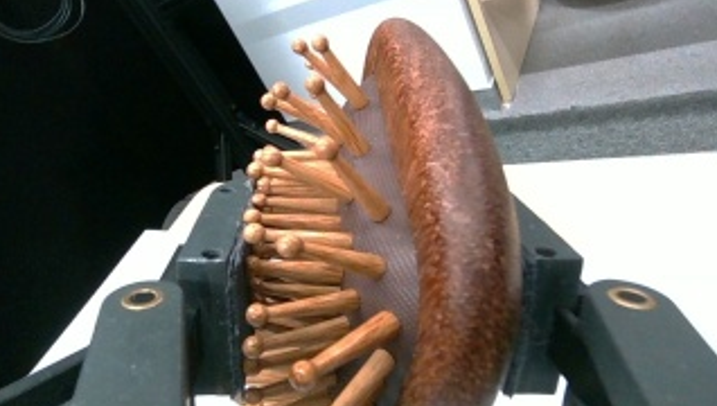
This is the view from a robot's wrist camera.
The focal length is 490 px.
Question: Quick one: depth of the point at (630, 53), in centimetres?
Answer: 139.0 cm.

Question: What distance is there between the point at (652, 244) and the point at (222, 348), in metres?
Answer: Somewhere around 0.269 m.

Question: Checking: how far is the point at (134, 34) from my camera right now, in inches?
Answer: About 53.0 in.

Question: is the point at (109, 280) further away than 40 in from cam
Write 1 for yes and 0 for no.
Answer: 0

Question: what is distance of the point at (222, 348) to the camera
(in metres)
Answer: Around 0.080 m.

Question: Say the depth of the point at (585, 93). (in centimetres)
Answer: Roughly 135.3 cm from the viewpoint.

